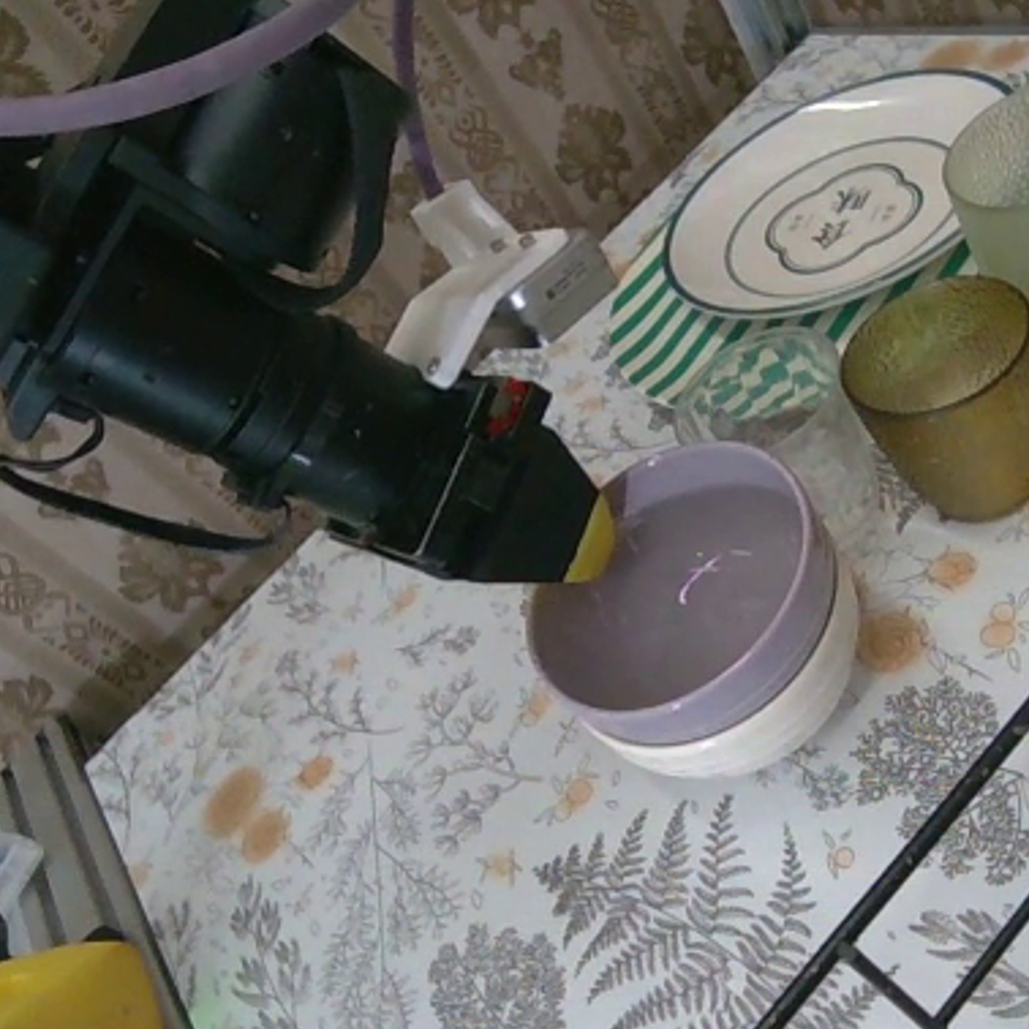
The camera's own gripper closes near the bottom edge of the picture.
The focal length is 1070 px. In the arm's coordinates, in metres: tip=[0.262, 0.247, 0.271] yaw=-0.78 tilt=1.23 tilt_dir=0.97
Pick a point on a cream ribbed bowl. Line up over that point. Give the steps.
Cream ribbed bowl: pixel (774, 714)
Where the gripper would land: below the picture
Error right in the picture ≈ -0.059 m
Error up in the picture ≈ 0.174 m
Picture right, in the arm's axes = (cos(yaw), sin(yaw)) = (cos(-0.78), sin(-0.78)) = (0.711, -0.703)
Picture up, in the arm's axes = (-sin(yaw), cos(yaw)) = (0.703, 0.711)
Move = error right × picture right + error up × picture up = -0.059 × (0.711, -0.703) + 0.174 × (0.703, 0.711) = (0.080, 0.165) m
Target = tip + move = (0.262, 0.247) + (0.080, 0.165) = (0.342, 0.412) m
Length of the move = √(0.080² + 0.165²) = 0.183 m
Lined up to begin with (within 0.02 m)? 0.183 ≥ 0.02, so no
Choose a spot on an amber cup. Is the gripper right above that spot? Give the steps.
Amber cup: pixel (951, 393)
Where the gripper would land: below the picture
Error right in the picture ≈ 0.028 m
Error up in the picture ≈ 0.266 m
Picture right, in the arm's axes = (cos(yaw), sin(yaw)) = (cos(-0.78), sin(-0.78)) = (0.711, -0.703)
Picture up, in the arm's axes = (-sin(yaw), cos(yaw)) = (0.703, 0.711)
Move = error right × picture right + error up × picture up = 0.028 × (0.711, -0.703) + 0.266 × (0.703, 0.711) = (0.207, 0.169) m
Target = tip + move = (0.262, 0.247) + (0.207, 0.169) = (0.469, 0.416) m
Length of the move = √(0.207² + 0.169²) = 0.267 m
Lined up (within 0.02 m)? 0.267 ≥ 0.02, so no
